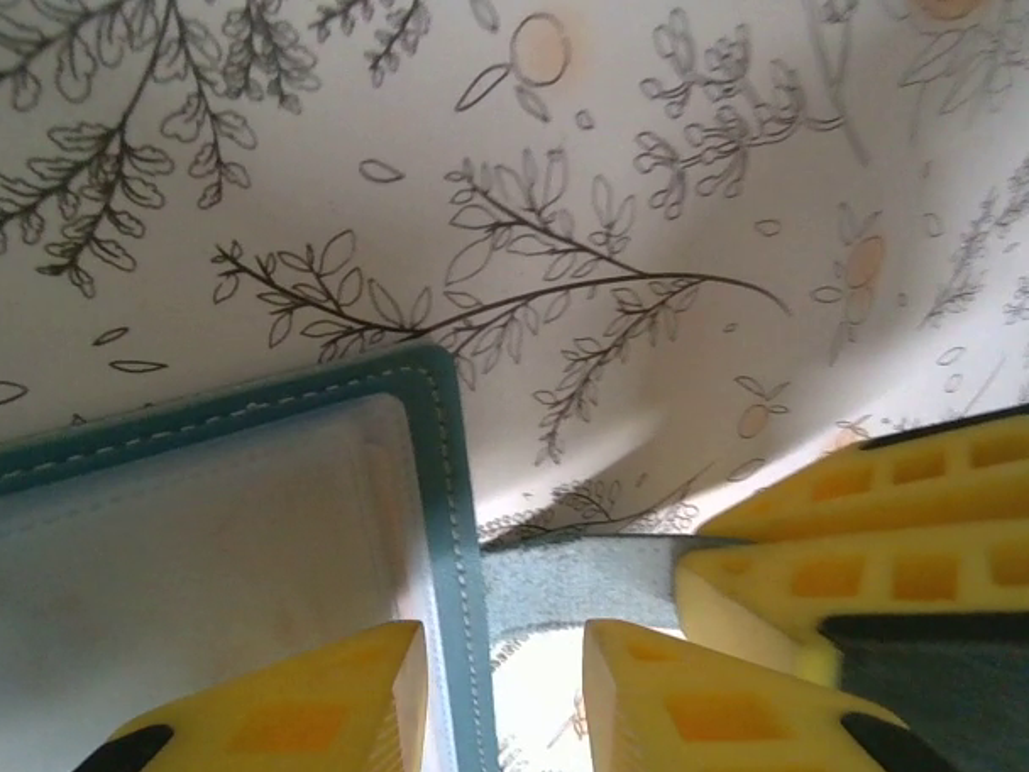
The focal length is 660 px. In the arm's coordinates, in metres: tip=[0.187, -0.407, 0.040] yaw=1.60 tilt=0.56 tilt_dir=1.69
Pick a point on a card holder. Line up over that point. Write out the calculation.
Card holder: at (139, 559)
Where the gripper would land: (436, 570)
Gap right in the image ≈ -0.041 m
Gap up in the image ≈ 0.018 m
Image right, in the arm's axes = (cos(yaw), sin(yaw)) = (cos(1.60), sin(1.60)) = (-0.029, 1.000)
Image up, in the arm's axes = (-sin(yaw), cos(yaw)) = (-1.000, -0.029)
Move = gap right × image right + gap up × image up = -0.041 × (-0.029, 1.000) + 0.018 × (-1.000, -0.029) = (-0.017, -0.042) m
New position = tip + move = (0.187, -0.407) + (-0.017, -0.042) = (0.170, -0.449) m
Length of the move = √((-0.017)² + (-0.042)²) = 0.045 m
Lined up already (within 0.02 m)? 0.045 ≥ 0.02, so no
